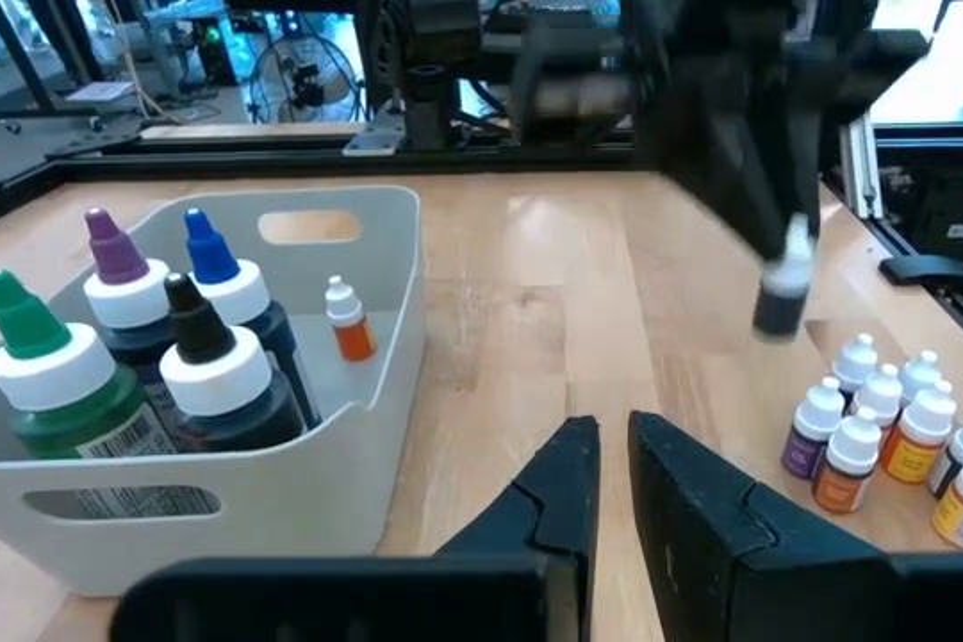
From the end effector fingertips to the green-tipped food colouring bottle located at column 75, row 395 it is 17.2 cm.
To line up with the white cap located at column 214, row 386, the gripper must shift left.
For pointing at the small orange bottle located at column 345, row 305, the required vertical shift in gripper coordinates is down.
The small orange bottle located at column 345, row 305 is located 22.8 cm from the end effector's fingertips.
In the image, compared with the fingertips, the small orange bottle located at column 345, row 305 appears higher.
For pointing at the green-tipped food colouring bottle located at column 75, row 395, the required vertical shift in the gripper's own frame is down.
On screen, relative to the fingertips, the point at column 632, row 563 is lower.
